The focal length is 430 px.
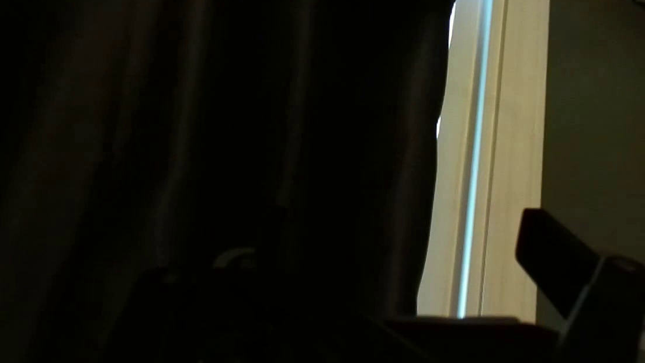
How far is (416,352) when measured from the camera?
0.246 feet

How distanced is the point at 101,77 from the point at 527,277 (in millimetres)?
463

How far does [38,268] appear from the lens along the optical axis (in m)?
0.37

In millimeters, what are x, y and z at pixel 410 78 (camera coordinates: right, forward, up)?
(91, 443, 106)

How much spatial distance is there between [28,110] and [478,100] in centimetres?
46.0

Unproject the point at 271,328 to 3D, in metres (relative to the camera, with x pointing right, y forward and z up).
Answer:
(-0.012, 0.097, -0.033)

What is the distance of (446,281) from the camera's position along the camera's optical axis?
0.45 meters

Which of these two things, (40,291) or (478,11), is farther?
(478,11)

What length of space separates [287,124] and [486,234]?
23.5 centimetres

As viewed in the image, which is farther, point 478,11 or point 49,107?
point 478,11

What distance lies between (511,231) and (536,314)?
8.4 centimetres

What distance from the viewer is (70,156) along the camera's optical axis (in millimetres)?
389

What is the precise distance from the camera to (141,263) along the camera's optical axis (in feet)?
1.25

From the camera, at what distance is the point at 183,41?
424mm

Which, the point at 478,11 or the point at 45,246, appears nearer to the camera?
the point at 45,246

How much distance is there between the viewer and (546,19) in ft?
1.74

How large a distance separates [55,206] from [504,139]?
0.46 meters

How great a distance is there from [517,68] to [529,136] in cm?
8.5

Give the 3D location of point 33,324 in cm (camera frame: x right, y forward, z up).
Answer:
(-24.0, 35.7, -11.9)

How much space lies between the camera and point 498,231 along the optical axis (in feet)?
1.47

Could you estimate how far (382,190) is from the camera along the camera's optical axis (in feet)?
1.38
